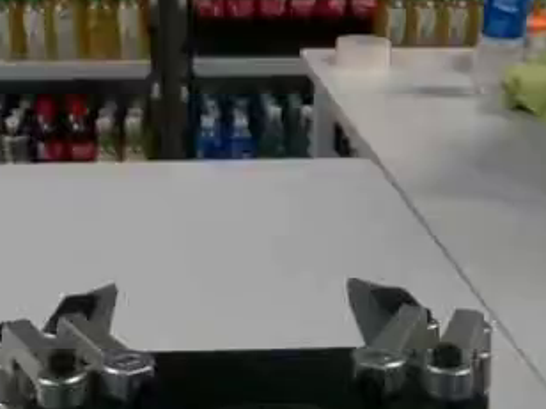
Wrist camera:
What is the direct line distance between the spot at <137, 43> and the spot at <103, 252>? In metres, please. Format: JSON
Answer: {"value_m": 0.948}
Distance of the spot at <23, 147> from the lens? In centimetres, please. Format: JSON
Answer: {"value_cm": 136.6}
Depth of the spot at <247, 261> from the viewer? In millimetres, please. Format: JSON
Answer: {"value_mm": 484}
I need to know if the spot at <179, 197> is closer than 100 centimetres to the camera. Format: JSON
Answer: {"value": true}
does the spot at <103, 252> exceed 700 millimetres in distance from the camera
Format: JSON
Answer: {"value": false}
